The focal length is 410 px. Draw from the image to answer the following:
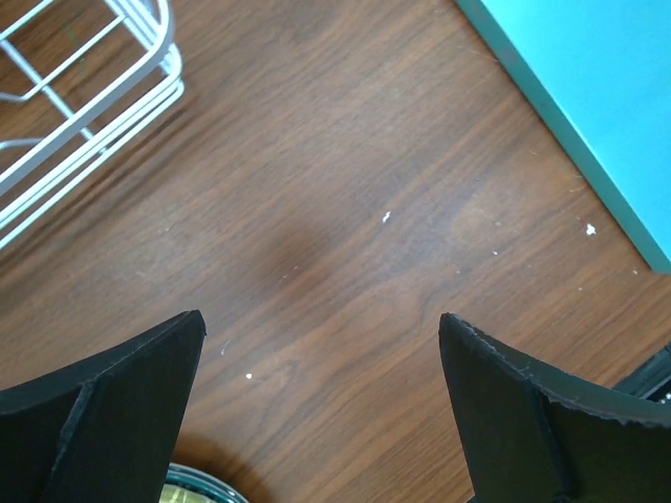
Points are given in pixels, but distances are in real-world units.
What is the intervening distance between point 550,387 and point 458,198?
0.749 feet

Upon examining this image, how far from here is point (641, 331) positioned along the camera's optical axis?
328mm

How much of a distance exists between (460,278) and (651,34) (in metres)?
0.21

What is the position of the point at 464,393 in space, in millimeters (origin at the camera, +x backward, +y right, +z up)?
(-120, 36, -41)

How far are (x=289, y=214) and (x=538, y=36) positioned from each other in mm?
204

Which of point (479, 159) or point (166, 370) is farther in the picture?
point (479, 159)

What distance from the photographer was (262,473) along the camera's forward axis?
30.2 cm

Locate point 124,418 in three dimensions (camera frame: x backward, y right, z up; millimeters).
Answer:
(-94, -50, -38)

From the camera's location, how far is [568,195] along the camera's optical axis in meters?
0.31

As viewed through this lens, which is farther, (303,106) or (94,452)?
(303,106)

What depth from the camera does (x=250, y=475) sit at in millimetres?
301

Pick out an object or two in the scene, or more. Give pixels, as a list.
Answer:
- white wire basket (83, 95)

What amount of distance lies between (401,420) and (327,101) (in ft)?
0.79

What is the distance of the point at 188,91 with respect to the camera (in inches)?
10.41

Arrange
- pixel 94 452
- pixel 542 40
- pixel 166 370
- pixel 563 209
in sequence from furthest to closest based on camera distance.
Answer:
pixel 563 209
pixel 542 40
pixel 166 370
pixel 94 452

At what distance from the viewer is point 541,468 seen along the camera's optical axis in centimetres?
7.5

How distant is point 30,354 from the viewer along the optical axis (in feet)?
0.89

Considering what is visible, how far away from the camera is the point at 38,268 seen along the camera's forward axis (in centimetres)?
26.5
